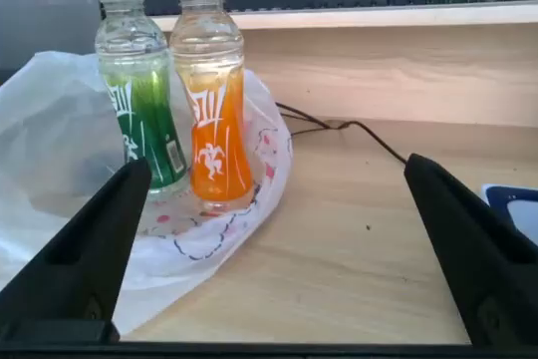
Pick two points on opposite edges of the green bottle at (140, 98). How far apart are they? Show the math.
Actual size ~ 5.7 cm
Opposite edges: (112, 103), (169, 94)
Size in the image = sqrt((169 - 112)**2 + (103 - 94)**2) = 58 px
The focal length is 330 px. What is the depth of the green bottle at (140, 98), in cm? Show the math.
Depth = focal length * actual size / size in the image = 330 * 5.7 / 58 = 32.4 cm
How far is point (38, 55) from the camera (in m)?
0.32
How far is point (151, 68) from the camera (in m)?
0.32
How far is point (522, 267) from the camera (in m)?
0.07
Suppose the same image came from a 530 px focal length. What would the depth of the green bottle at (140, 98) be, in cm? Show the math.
Depth = focal length * actual size / size in the image = 530 * 5.7 / 58 = 52.1 cm
